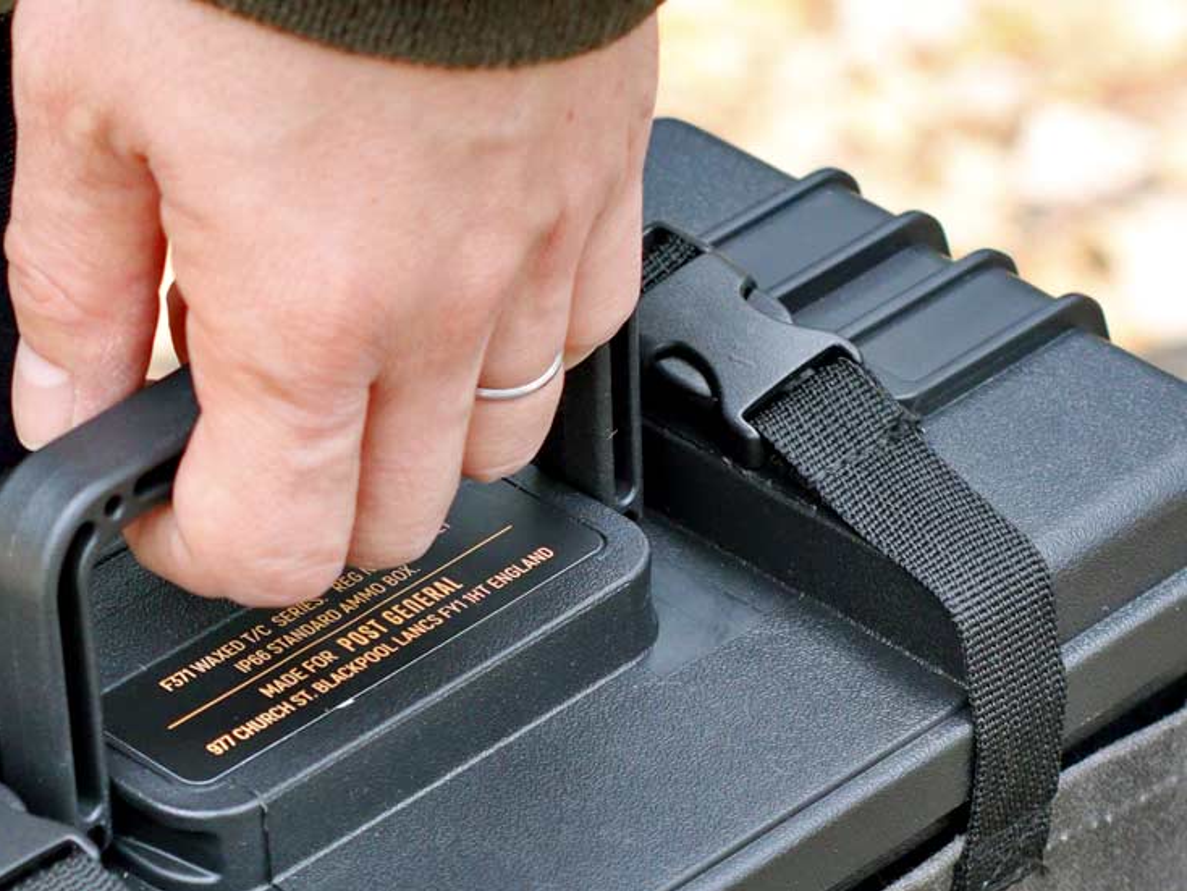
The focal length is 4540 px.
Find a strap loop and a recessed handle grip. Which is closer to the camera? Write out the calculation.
Strap loop: pixel (890, 518), depth ≈ 78.4 cm
Recessed handle grip: pixel (143, 481), depth ≈ 71.0 cm
Compare the depths: 71.0 < 78.4
Answer: recessed handle grip
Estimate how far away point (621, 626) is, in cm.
78.6
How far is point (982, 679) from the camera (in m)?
0.778
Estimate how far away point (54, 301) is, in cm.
72.4
